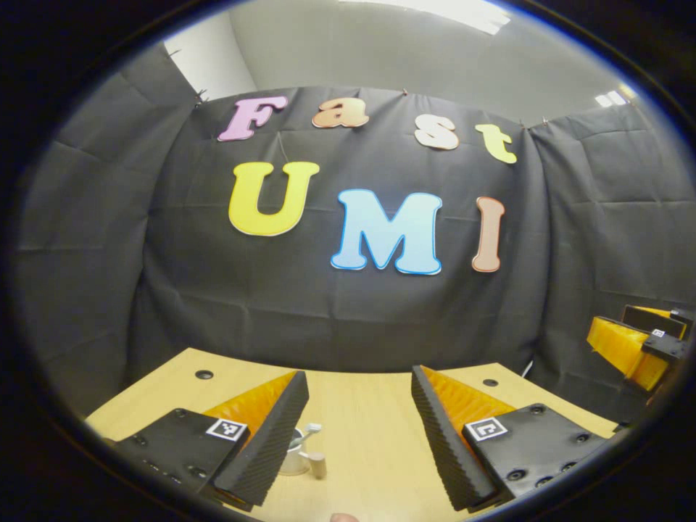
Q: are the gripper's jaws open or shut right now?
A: they're open
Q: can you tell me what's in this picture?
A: a fisheye view of an orange and black gripper over a light wood table, with colorful letters spelling "fast umi" on a black curtain behind it.
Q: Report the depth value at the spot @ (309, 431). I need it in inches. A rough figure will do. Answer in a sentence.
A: The z-distance from the camera to the spot @ (309, 431) is 14 inches.
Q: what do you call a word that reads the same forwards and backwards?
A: it's called a palindrome, like "level".
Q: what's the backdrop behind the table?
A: a black cloth curtain
